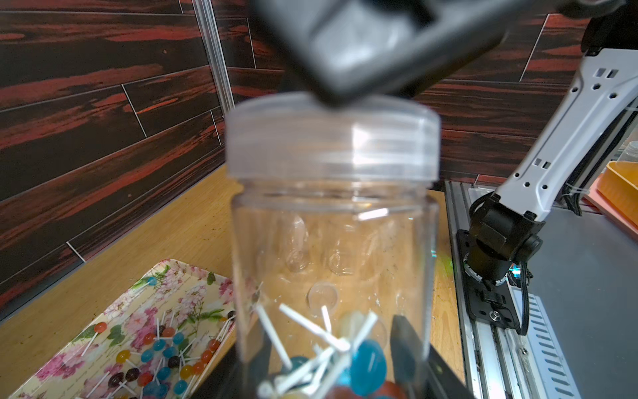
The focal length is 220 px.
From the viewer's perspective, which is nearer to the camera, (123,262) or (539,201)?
(539,201)

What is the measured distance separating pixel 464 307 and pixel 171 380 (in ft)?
1.471

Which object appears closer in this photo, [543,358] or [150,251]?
[543,358]

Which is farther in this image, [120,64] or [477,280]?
[120,64]

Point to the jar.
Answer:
(331, 242)

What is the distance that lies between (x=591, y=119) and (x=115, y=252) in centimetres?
78.9

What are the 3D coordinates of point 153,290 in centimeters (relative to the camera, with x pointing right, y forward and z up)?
(-30.6, 39.2, -14.5)

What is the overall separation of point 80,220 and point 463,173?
0.913 metres

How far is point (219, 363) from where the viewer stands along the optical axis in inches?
2.64

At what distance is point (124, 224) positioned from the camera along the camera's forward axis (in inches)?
20.29

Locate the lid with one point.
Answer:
(331, 138)

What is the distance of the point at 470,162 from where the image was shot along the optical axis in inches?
24.72

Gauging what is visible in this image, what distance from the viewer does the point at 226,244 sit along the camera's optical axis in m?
0.477

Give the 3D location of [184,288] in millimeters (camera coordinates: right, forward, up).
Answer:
(-254, 398, -144)

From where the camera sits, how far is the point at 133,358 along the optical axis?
0.314m

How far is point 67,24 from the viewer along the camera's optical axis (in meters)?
0.380

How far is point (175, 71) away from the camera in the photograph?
569mm

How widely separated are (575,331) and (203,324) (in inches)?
22.79

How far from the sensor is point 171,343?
0.329 metres
